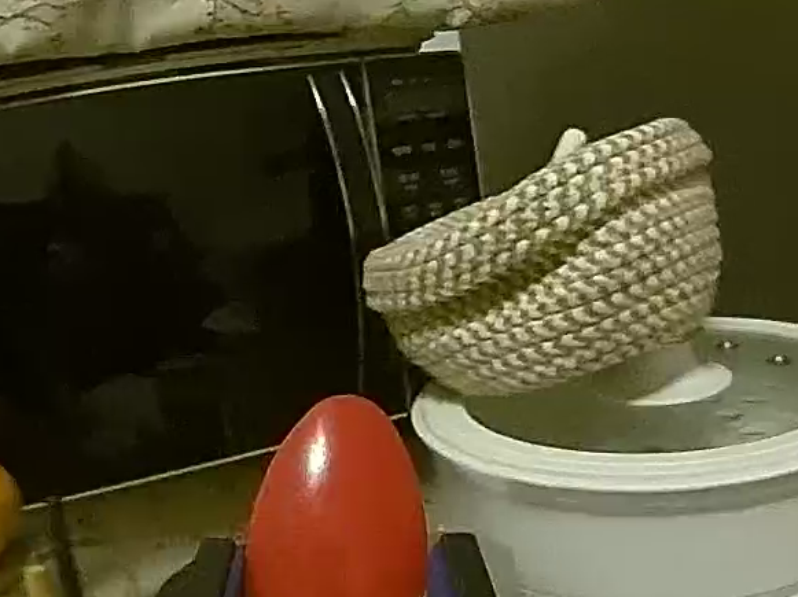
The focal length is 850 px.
**Question:** Nudging the woven basket at (592, 265) so it sits nearer the image's vertical centre line means moving it which way, left or right?
**Answer:** left

**Question:** In standard image coordinates, is the x value of the white pot at (629, 512) greater than half the image width?
**Answer:** yes

